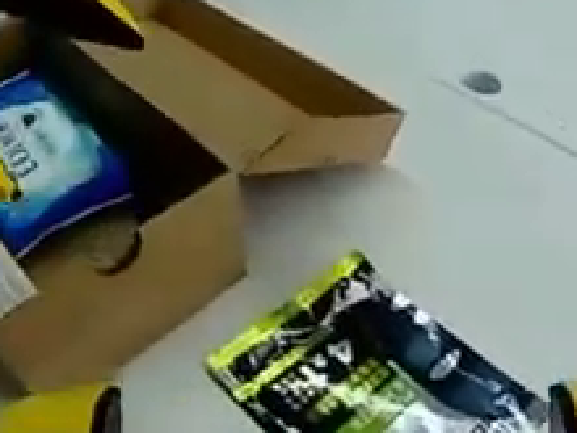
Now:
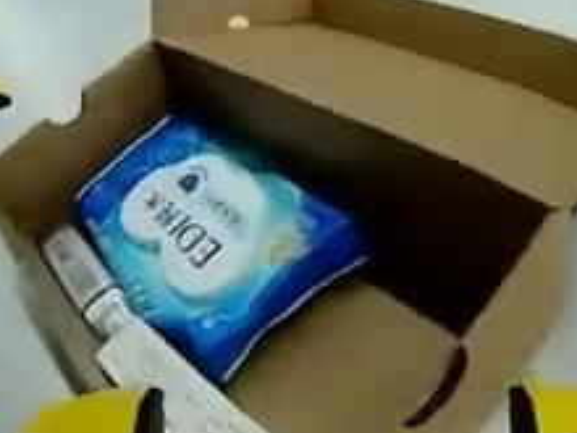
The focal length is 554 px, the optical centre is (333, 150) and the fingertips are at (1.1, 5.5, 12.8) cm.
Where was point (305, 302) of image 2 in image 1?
[83, 218]
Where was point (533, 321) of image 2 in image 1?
[211, 254]
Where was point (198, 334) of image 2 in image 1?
[6, 220]
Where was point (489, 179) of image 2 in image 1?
[196, 143]
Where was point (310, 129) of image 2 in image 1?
[112, 95]
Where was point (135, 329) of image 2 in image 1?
out of view
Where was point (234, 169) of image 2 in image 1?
[61, 116]
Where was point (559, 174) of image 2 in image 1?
[244, 146]
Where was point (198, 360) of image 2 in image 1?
[2, 235]
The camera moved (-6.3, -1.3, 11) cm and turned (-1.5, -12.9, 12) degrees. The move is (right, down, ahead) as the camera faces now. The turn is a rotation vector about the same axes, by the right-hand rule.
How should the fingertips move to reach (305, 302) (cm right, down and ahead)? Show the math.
In image 1: (83, 218)
Lens distortion: too large to triangulate
Depth by eye ~ 28.0 cm
Right of the camera ~ -1.4 cm
Down from the camera ~ 7.9 cm
From the fingertips = (right, down, depth) - fingertips = (-1.4, 7.9, 28.0) - (1.1, 5.5, 12.8) = (-2.5, 2.4, 15.2) cm
Between the fingers? no
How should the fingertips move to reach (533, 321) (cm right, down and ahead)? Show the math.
In image 1: (211, 254)
Lens distortion: too large to triangulate
Depth by eye ~ 19.2 cm
Right of the camera ~ 7.5 cm
Down from the camera ~ 6.4 cm
From the fingertips = (right, down, depth) - fingertips = (7.5, 6.4, 19.2) - (1.1, 5.5, 12.8) = (6.4, 0.9, 6.4) cm
Between the fingers? no
